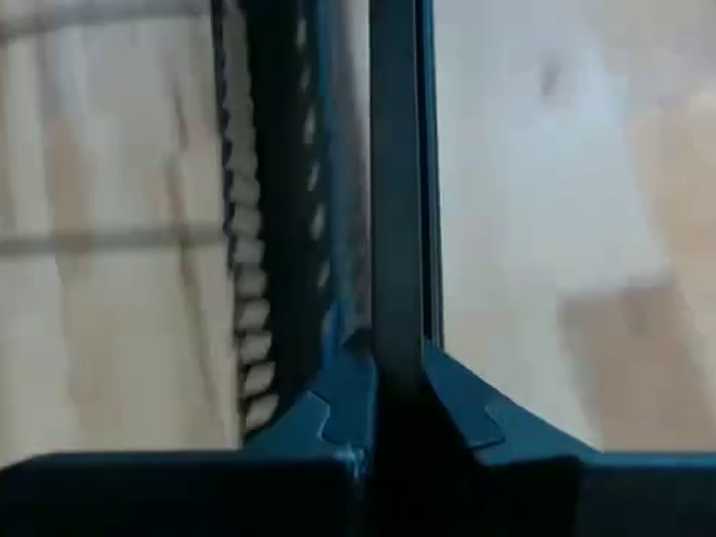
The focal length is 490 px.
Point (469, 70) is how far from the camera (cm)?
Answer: 21.1 cm
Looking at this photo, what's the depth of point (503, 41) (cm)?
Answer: 20.7 cm
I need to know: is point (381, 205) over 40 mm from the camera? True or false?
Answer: True
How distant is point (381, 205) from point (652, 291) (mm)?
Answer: 145 mm
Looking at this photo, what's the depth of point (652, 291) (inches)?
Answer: 7.3 in
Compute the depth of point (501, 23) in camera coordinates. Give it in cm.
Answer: 20.7 cm
